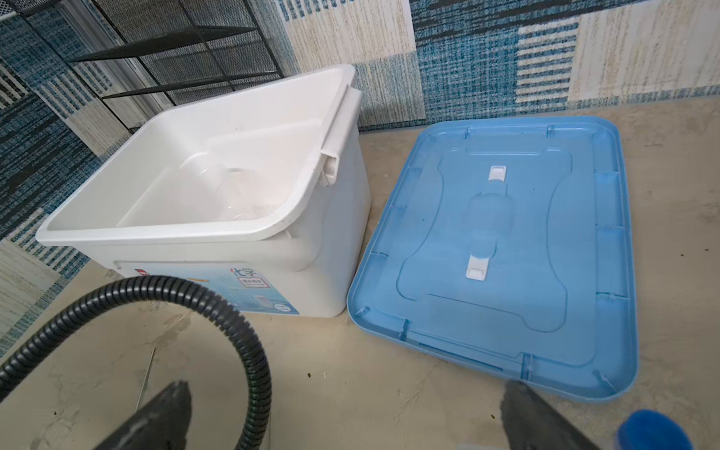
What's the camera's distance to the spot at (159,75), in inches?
26.3 inches
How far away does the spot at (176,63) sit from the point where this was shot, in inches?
25.0 inches
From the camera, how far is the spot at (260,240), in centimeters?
22.1 centimeters
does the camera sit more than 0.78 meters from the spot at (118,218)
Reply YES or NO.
NO
